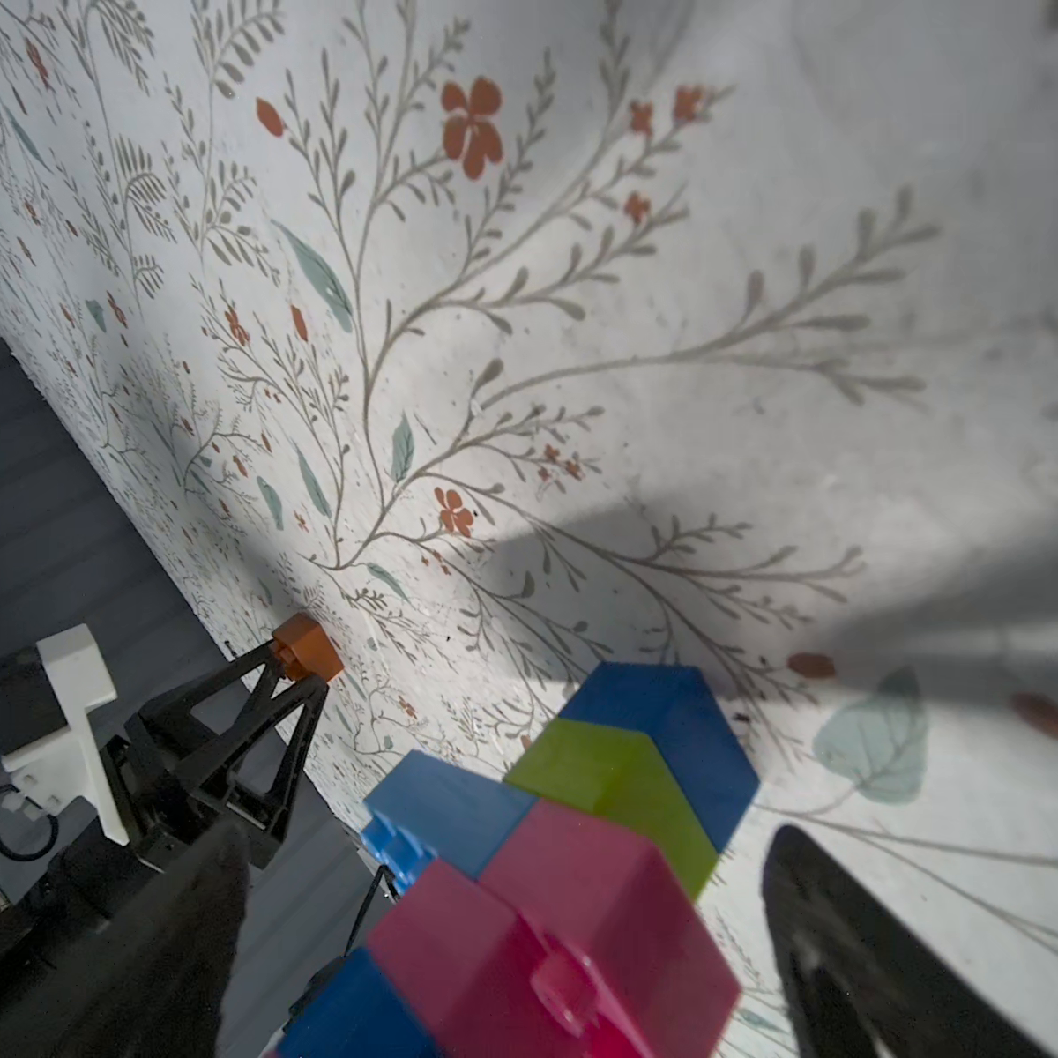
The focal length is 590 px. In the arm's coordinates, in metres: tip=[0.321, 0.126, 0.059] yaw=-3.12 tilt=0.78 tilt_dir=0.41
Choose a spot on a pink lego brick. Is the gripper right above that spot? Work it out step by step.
Pink lego brick: at (634, 967)
Going straight down, the gripper lands at: (688, 642)
Error right in the image ~ 0.022 m (as if seen from straight overhead; perspective puts the point's pixel left of the landing spot)
Error up in the image ~ -0.003 m
Image right, in the arm's axes = (cos(yaw), sin(yaw)) = (cos(-3.12), sin(-3.12)) = (-1.000, -0.022)
Image up, in the arm's axes = (-sin(yaw), cos(yaw)) = (0.022, -1.000)
Move = error right * image right + error up * image up = 0.022 * (-1.000, -0.022) + (-0.003) * (0.022, -1.000) = (-0.022, 0.003) m
Goal = tip + move = (0.321, 0.126) + (-0.022, 0.003) = (0.299, 0.129) m
Distance to move = sqrt((-0.022)**2 + 0.003**2) = 0.022 m
Lined up (within 0.02 m)? 0.022 >= 0.02, so no
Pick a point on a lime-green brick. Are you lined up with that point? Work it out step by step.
Lime-green brick: at (599, 769)
Going straight down, the gripper lands at: (688, 642)
Error right in the image ~ 0.000 m
Error up in the image ~ -0.012 m
Image right, in the arm's axes = (cos(yaw), sin(yaw)) = (cos(-3.12), sin(-3.12)) = (-1.000, -0.022)
Image up, in the arm's axes = (-sin(yaw), cos(yaw)) = (0.022, -1.000)
Move = error right * image right + error up * image up = 0.000 * (-1.000, -0.022) + (-0.012) * (0.022, -1.000) = (0.000, 0.012) m
Goal = tip + move = (0.321, 0.126) + (0.000, 0.012) = (0.321, 0.138) m
Distance to move = sqrt(0.000**2 + 0.012**2) = 0.012 m
Lined up (within 0.02 m)? 0.012 < 0.02, so yes
